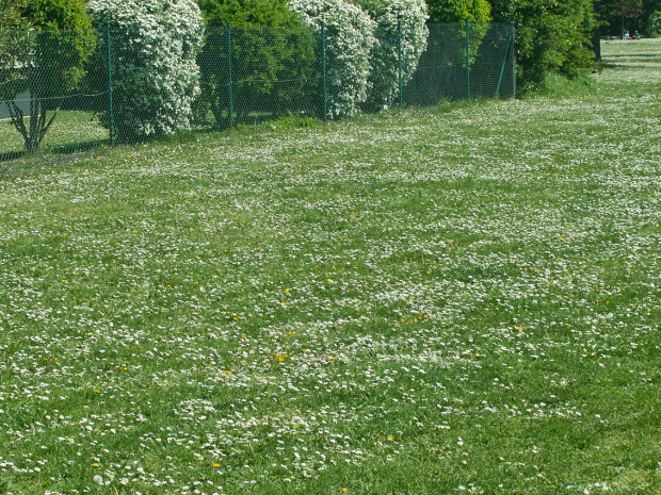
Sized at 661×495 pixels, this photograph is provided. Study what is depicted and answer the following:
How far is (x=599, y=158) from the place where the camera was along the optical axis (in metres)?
17.5

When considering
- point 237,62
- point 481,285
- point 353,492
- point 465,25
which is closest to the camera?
point 353,492

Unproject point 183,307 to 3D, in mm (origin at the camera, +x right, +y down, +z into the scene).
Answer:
(-1231, 502, 8588)

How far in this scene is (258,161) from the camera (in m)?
17.2

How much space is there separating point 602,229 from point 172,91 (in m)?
9.77

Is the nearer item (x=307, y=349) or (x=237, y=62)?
(x=307, y=349)

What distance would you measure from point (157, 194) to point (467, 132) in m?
8.97

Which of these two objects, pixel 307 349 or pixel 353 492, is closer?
pixel 353 492

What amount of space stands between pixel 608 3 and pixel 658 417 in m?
52.8

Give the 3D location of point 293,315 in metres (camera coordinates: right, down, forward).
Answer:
(-0.30, 0.56, 8.38)

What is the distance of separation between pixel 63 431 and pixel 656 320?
4.74 metres

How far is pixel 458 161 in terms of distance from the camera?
17.2m

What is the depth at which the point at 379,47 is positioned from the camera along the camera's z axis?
80.3 feet

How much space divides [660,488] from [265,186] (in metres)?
9.96

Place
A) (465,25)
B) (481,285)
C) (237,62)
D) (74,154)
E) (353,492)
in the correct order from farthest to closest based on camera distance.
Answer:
(465,25)
(237,62)
(74,154)
(481,285)
(353,492)

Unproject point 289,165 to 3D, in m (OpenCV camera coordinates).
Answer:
(-0.67, -1.34, 16.74)

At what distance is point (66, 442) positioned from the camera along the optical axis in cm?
577

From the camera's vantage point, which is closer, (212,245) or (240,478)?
(240,478)

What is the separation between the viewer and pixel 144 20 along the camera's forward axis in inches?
724

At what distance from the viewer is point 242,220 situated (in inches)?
483

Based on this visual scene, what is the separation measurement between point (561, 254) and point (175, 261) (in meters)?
3.89

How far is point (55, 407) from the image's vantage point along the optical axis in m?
6.31

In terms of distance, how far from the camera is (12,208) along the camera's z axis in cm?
1286
